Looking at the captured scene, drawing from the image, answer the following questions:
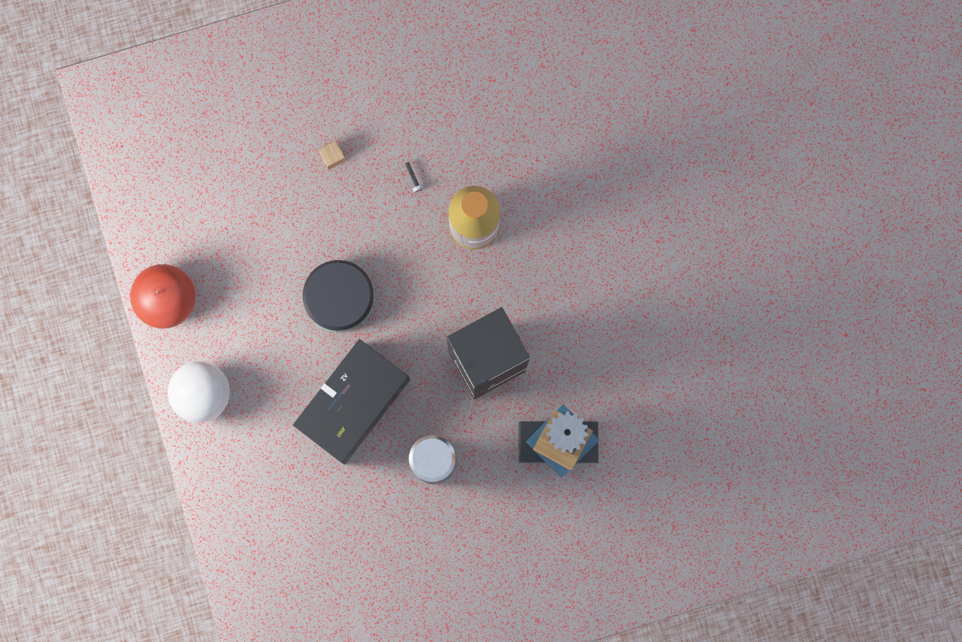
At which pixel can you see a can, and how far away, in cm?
(338, 296), 239.1 cm

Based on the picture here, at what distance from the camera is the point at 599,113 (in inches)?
96.49

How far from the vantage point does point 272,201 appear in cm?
243.8

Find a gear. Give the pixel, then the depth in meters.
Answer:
[560, 434], 2.230 meters

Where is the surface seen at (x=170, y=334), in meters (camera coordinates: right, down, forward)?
(-0.375, 0.017, 2.421)

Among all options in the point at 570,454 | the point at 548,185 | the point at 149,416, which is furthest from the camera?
the point at 149,416

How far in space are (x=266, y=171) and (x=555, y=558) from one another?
584 mm

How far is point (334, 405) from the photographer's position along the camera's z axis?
7.710ft

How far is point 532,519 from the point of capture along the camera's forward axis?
2.40 m

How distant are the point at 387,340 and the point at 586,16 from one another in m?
0.47

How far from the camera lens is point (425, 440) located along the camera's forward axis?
227.5 cm

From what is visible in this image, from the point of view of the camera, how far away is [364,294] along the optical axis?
239.1 centimetres

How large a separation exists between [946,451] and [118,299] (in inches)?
52.27

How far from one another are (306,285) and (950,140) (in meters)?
0.80

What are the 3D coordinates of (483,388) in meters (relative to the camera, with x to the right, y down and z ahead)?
(0.003, 0.077, 2.301)

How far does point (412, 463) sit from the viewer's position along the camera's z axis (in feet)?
7.46

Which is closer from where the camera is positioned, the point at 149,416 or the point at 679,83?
the point at 679,83

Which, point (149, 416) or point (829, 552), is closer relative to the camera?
point (829, 552)

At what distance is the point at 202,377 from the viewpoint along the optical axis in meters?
2.35
